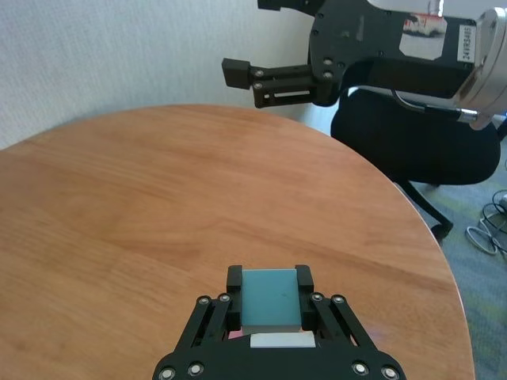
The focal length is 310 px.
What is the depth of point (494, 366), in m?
0.899
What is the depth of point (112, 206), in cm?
35.8
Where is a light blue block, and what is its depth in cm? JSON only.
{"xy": [270, 301], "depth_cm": 15.3}
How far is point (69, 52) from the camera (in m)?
0.459
